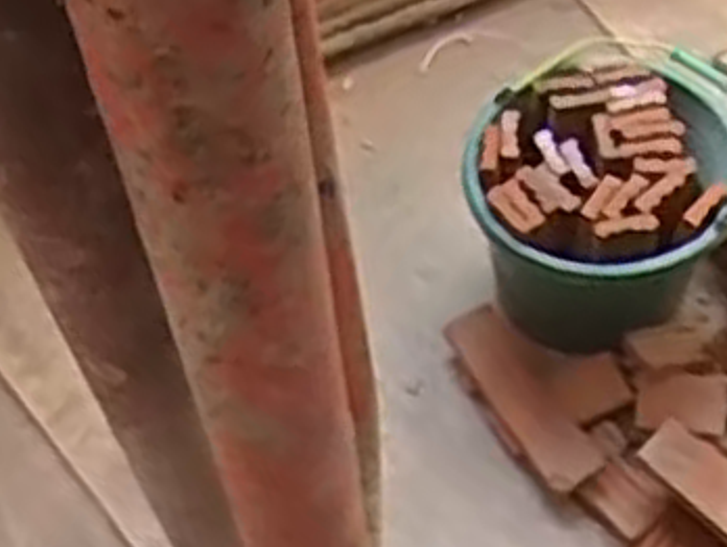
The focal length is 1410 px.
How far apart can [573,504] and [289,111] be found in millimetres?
1247

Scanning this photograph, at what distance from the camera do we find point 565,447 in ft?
4.91

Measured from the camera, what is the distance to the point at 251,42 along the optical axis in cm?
26.4

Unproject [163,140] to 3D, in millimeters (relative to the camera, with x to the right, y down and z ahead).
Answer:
(-40, -27, 279)

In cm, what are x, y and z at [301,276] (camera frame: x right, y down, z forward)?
(-1.5, 0.1, 33.5)

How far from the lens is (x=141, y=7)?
248mm

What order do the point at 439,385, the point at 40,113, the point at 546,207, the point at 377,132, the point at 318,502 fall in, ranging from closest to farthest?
the point at 40,113 < the point at 318,502 < the point at 546,207 < the point at 439,385 < the point at 377,132

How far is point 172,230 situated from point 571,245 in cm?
113.4

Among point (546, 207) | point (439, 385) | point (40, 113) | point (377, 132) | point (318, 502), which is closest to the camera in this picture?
point (40, 113)

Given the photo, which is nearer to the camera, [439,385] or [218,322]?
[218,322]

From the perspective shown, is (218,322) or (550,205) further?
(550,205)

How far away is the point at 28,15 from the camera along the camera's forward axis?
0.903ft

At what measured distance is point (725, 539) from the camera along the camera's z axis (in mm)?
1437

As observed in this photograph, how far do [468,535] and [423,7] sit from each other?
2.348 ft

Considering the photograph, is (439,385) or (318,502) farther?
(439,385)

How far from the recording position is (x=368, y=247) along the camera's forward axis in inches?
69.34

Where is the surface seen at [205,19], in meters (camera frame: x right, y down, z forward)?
(-0.029, -0.046, 0.252)

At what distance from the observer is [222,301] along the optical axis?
0.33 metres

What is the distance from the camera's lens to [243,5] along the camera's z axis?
255 mm

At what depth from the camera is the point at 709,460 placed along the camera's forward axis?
1434 mm

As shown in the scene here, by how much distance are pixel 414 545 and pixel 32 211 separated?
115.7 centimetres

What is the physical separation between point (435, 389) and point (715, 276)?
0.35 metres

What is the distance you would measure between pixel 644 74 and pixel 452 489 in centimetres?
49.0
